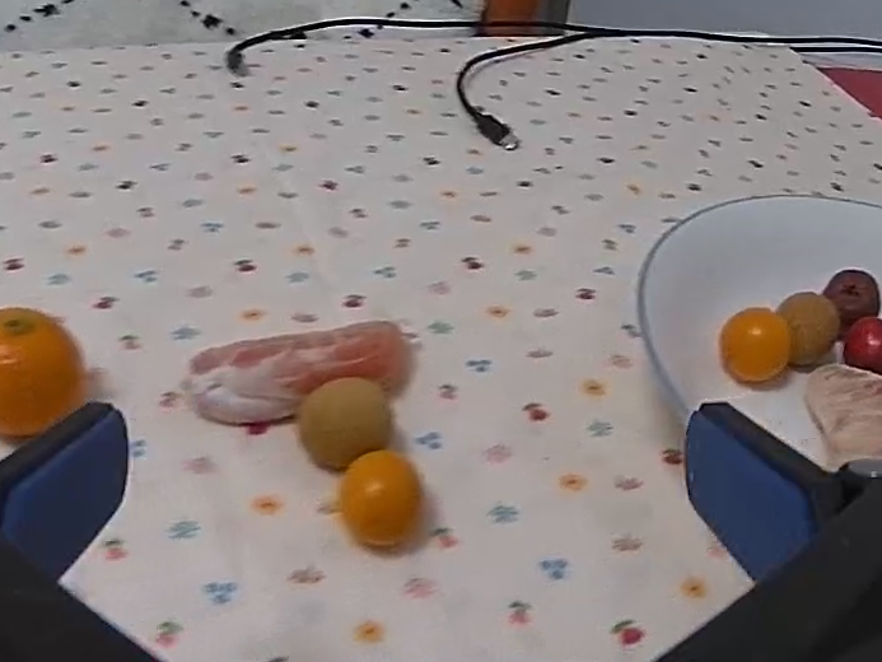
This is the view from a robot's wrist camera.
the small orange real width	2.3 cm
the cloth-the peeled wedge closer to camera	the peeled wedge
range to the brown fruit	25.5 cm
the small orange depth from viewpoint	23.2 cm
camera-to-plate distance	35.1 cm
